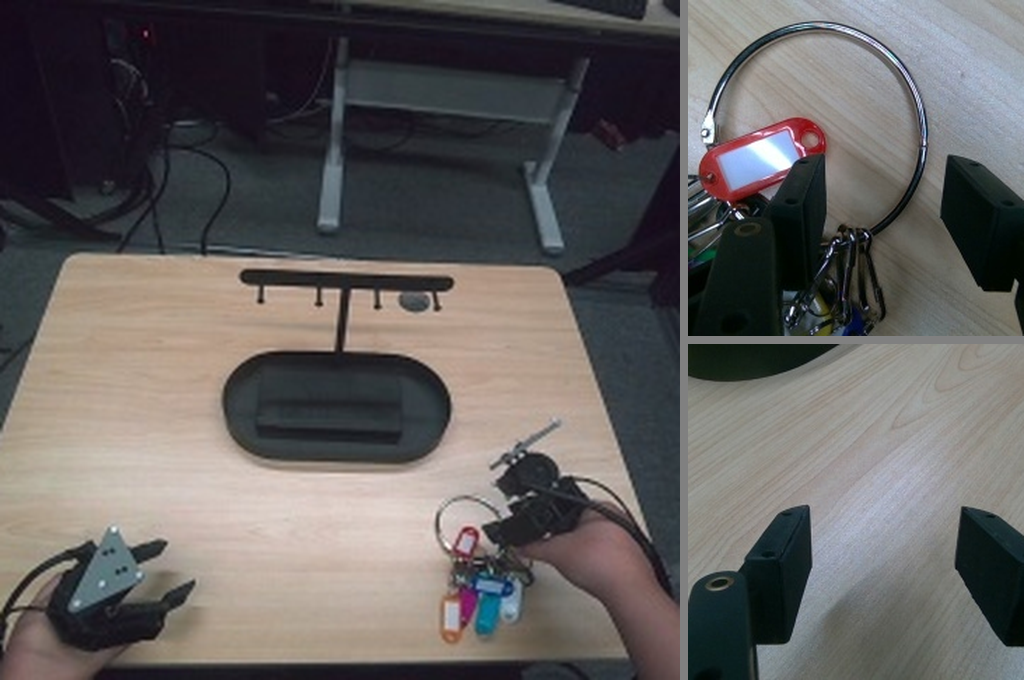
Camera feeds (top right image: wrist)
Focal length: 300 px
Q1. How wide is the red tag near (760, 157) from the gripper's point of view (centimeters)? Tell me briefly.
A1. Edge to edge, the red tag near (760, 157) spans 2.0 cm.

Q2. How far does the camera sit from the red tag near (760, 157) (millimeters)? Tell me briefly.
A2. The camera is separated from the red tag near (760, 157) by 112 mm.

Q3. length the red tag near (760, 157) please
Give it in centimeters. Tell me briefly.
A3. At its longest, the red tag near (760, 157) measures roughly 4.6 cm.

